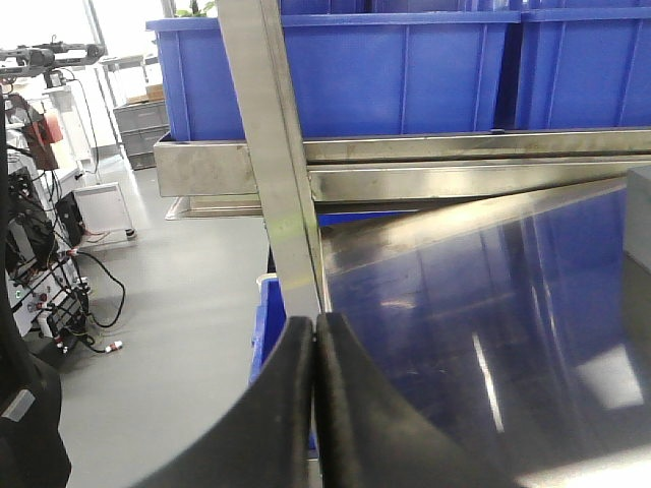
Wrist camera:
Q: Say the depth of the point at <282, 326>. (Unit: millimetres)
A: 1039 millimetres
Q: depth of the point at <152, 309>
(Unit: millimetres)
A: 2290 millimetres
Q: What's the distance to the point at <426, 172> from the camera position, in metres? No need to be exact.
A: 0.63 metres
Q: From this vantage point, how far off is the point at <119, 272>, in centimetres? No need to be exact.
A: 270 centimetres
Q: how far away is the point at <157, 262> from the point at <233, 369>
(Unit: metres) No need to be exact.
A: 1.16 metres
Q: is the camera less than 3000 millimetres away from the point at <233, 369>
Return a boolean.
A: true
